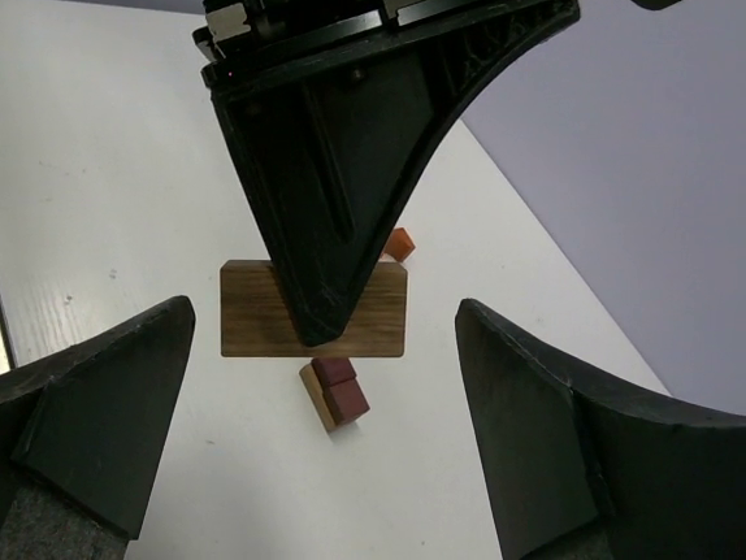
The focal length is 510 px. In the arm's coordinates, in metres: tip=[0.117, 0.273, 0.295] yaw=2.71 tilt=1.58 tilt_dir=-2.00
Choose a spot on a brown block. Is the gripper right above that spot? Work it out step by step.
Brown block: pixel (332, 370)
Where the gripper would land: (312, 322)
Gap right in the image ≈ 0.106 m
Gap up in the image ≈ 0.121 m, after correcting for the viewing angle (in raw pixels, the point is below the landing spot)
Image right, in the arm's axes = (cos(yaw), sin(yaw)) = (cos(2.71), sin(2.71)) = (-0.908, 0.418)
Image up, in the arm's axes = (-sin(yaw), cos(yaw)) = (-0.418, -0.908)
Move = gap right * image right + gap up * image up = 0.106 * (-0.908, 0.418) + 0.121 * (-0.418, -0.908) = (-0.147, -0.066) m
Goal = tip + move = (0.117, 0.273) + (-0.147, -0.066) = (-0.030, 0.207) m
Length of the move = sqrt((-0.147)^2 + (-0.066)^2) = 0.161 m
Lined up (within 0.02 m)? 0.161 >= 0.02, so no
